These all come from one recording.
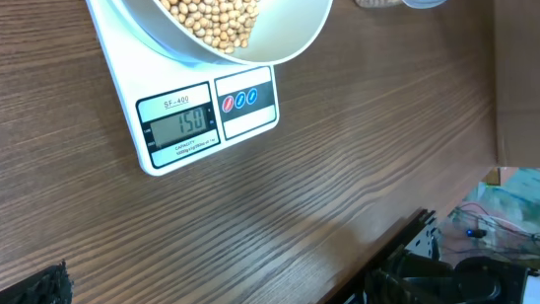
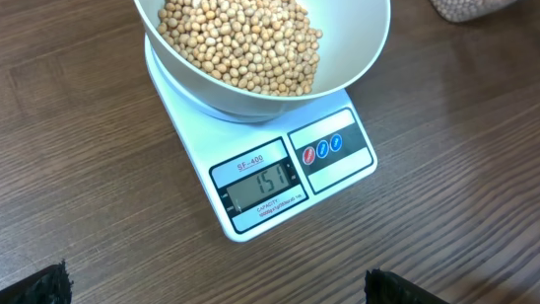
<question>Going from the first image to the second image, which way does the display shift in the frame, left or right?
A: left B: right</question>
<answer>B</answer>
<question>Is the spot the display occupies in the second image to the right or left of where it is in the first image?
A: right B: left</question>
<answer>A</answer>
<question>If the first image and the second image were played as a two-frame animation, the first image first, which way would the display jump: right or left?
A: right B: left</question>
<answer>A</answer>
